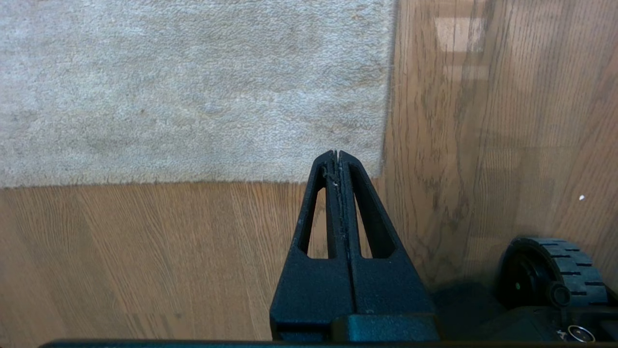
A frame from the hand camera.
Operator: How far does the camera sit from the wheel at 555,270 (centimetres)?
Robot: About 41.2 cm.
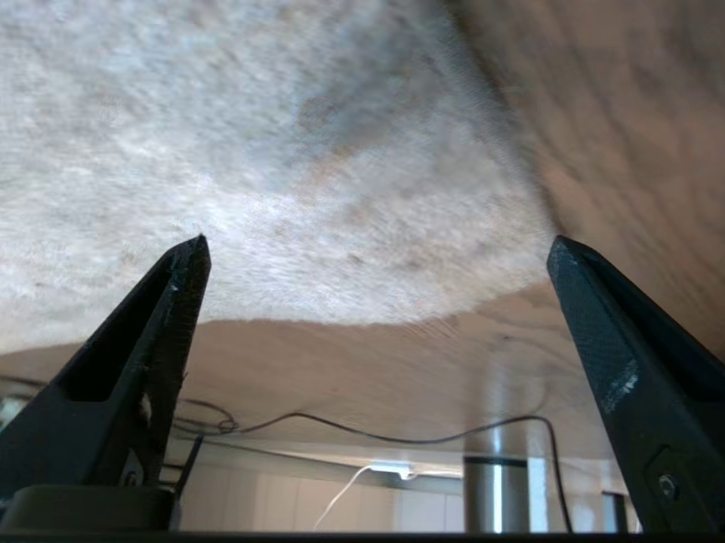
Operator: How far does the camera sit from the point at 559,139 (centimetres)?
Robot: About 18.9 cm.
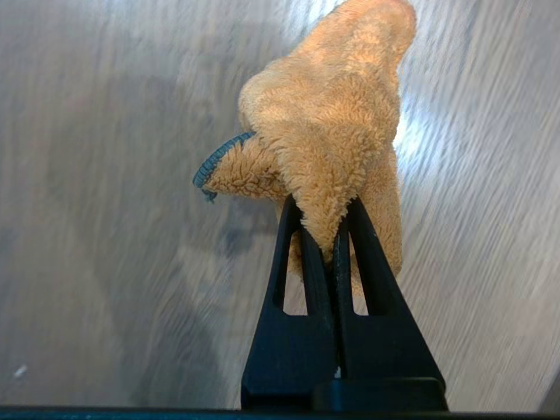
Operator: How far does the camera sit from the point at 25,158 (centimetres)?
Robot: About 37.0 cm.
